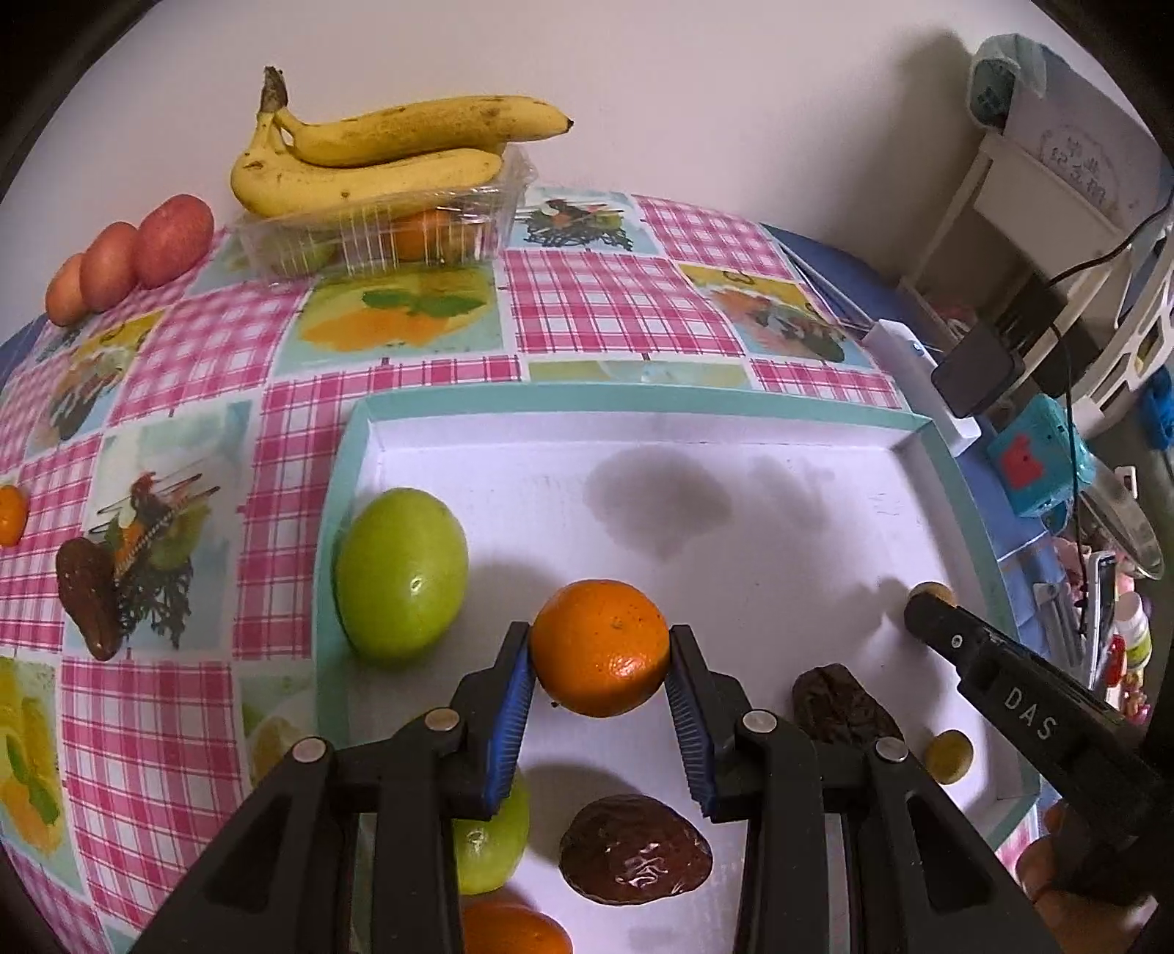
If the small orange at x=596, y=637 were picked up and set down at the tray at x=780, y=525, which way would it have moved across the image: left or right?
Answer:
right
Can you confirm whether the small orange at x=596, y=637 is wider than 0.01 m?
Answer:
Yep
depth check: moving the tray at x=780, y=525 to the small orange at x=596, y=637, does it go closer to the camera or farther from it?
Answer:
closer
